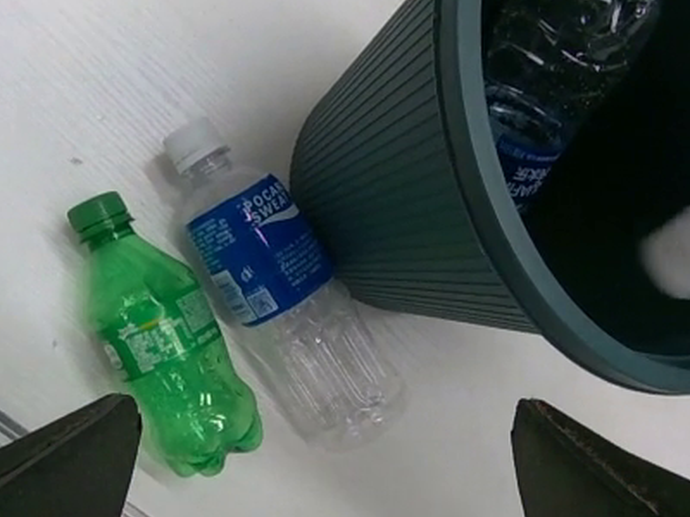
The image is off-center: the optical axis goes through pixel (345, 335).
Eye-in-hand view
Q1. Write the position of the green bottle relative to the camera as x, y, z, in cm, using the axes x right, y down, z forward.
A1. (-10.2, -1.0, 35.2)

